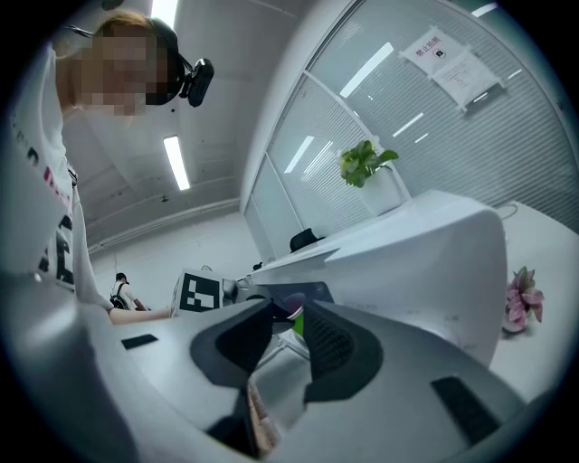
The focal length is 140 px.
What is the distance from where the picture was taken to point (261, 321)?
0.290ft

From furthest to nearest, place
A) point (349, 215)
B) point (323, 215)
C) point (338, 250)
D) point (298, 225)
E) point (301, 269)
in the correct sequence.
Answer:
point (298, 225)
point (323, 215)
point (349, 215)
point (301, 269)
point (338, 250)

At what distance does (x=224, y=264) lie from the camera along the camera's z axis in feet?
10.266

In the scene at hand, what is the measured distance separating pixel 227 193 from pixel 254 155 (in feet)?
6.047

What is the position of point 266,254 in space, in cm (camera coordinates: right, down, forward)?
(-59.1, 48.4, 301.8)

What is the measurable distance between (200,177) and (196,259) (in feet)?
6.722

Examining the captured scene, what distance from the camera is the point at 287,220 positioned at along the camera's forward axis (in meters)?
1.833

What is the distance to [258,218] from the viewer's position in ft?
8.924

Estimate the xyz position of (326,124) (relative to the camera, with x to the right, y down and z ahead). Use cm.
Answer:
(27.3, -88.8, 92.0)

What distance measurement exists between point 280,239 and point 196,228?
8.326 ft

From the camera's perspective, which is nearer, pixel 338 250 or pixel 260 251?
pixel 338 250

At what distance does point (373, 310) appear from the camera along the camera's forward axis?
0.071m

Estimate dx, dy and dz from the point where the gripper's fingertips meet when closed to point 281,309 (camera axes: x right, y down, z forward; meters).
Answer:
(-0.012, 0.085, 0.119)

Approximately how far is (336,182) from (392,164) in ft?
1.476

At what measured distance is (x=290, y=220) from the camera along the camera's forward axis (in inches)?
69.40

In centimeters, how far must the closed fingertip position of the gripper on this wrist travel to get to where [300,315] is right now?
15.6

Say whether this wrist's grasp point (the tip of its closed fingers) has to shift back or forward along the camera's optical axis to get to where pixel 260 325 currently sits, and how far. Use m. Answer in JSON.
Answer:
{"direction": "back", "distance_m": 0.022}

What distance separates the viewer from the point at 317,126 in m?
0.991

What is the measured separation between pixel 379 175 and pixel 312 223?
4.124ft

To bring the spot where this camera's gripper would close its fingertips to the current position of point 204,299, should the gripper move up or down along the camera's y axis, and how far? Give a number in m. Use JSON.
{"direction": "down", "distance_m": 0.032}

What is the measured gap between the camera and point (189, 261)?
285.6cm

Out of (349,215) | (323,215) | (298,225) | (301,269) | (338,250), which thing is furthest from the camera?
(298,225)

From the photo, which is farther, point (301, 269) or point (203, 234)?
point (203, 234)

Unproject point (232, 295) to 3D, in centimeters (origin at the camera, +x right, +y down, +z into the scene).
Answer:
(-9.2, 9.4, 18.6)

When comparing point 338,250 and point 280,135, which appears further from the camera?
point 280,135

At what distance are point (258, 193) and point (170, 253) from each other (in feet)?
9.089

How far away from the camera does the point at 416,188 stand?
598 mm
